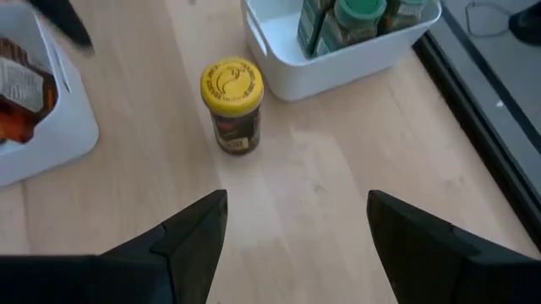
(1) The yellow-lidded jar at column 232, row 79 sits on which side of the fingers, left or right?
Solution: left
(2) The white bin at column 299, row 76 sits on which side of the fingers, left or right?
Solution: right
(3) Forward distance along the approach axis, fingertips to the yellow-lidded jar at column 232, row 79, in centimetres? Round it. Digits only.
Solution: 12
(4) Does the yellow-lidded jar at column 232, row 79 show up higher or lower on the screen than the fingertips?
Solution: higher
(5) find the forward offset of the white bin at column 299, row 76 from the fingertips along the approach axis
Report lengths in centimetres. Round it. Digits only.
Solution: 19
